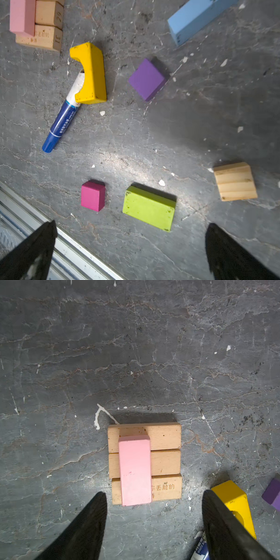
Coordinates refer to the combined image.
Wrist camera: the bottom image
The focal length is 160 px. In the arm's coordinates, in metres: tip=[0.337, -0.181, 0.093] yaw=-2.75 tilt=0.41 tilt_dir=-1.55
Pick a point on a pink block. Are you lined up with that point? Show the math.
Pink block: at (135, 472)
Going straight down, the gripper lands at: (144, 465)
Offset right in the picture ≈ -0.009 m
Offset up in the picture ≈ -0.005 m
Picture right, in the arm's axes = (cos(yaw), sin(yaw)) = (cos(-2.75), sin(-2.75)) = (-0.924, -0.382)
Picture up, in the arm's axes = (-sin(yaw), cos(yaw)) = (0.382, -0.924)
Move = offset right · picture right + offset up · picture up = -0.009 · (-0.924, -0.382) + (-0.005) · (0.382, -0.924) = (0.006, 0.008) m
New position = tip + move = (0.337, -0.181) + (0.006, 0.008) = (0.343, -0.173) m
Length of the move = √(0.006² + 0.008²) = 0.010 m
Lined up (within 0.02 m)? 0.010 < 0.02, so yes
